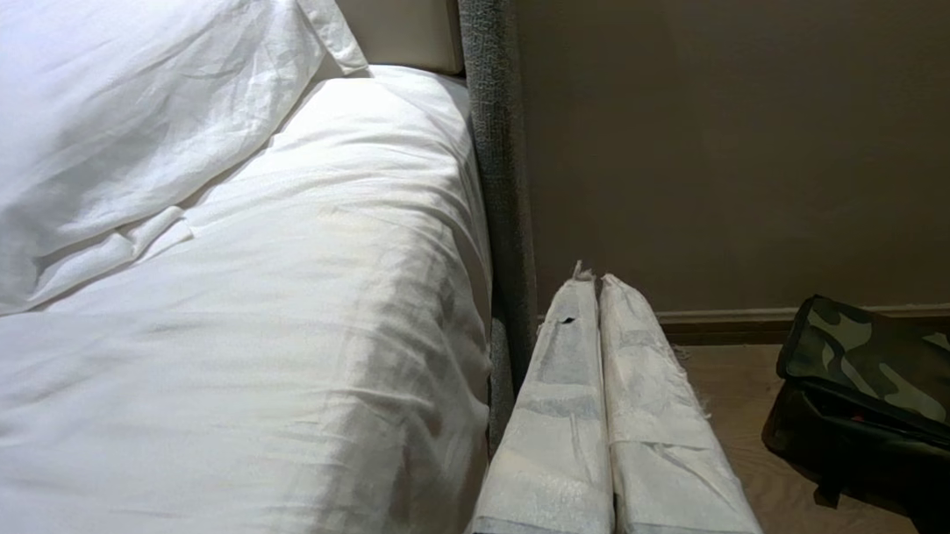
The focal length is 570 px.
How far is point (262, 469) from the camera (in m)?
0.232
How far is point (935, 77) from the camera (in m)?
0.785
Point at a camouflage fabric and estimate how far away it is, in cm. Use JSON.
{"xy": [937, 380], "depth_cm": 77.9}
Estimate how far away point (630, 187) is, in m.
0.905
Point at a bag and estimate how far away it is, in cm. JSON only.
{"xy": [913, 419], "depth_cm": 74.7}
